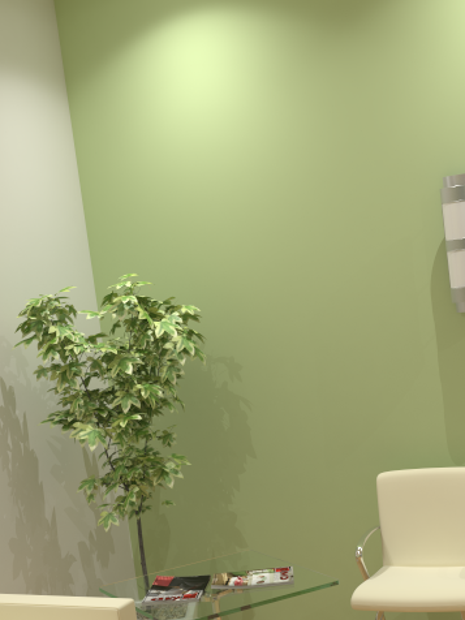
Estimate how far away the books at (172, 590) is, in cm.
464.1
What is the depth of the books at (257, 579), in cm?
465.1
